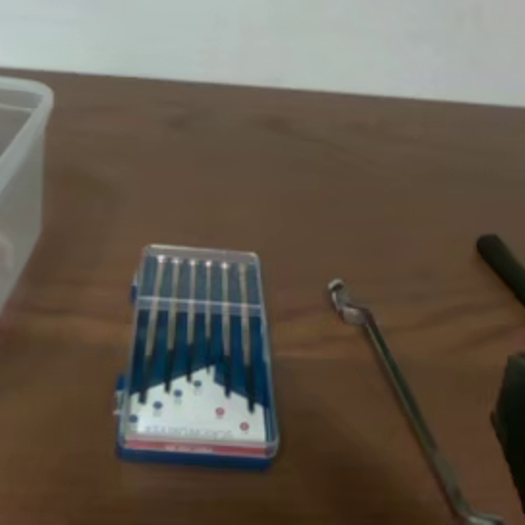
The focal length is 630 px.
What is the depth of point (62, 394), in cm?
29.9
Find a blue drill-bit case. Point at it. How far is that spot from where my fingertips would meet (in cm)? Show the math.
Where the fingertips would meet: pixel (191, 405), depth ≈ 9.5 cm
Blue drill-bit case: pixel (195, 400), depth ≈ 30.0 cm
Ahead = object depth − fingertip depth = 30.0 − 9.5 = 20.5 cm
Right of the fingertips ≈ 0.2 cm
Down from the fingertips ≈ 7.3 cm
Straight-line distance = √(ahead² + right² + down²) = √(20.5² + 0.2² + 7.3²) = 21.8 cm
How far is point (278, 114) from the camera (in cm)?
57.7
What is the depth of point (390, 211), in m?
0.458
